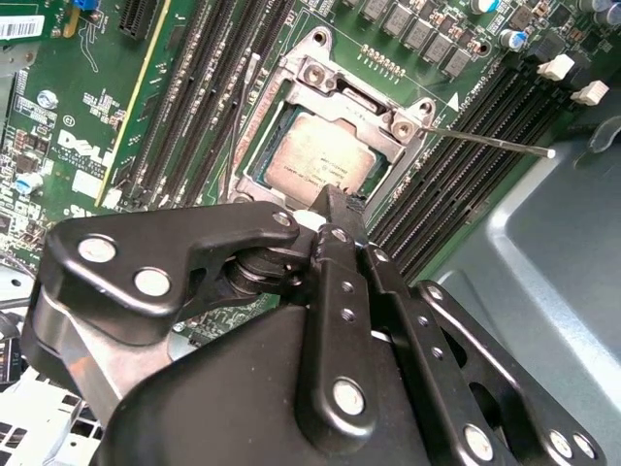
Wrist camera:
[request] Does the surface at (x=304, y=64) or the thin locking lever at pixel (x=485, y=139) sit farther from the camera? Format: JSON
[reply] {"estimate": "surface at (x=304, y=64)"}
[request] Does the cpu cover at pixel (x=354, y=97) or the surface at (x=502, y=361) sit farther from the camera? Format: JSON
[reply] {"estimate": "cpu cover at pixel (x=354, y=97)"}
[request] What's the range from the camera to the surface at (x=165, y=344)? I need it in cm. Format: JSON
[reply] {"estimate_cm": 7}
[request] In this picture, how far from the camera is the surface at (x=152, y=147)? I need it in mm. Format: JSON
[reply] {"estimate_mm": 178}
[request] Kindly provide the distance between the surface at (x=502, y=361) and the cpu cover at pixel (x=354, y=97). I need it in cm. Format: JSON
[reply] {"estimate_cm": 12}
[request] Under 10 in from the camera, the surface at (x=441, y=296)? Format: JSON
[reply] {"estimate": true}
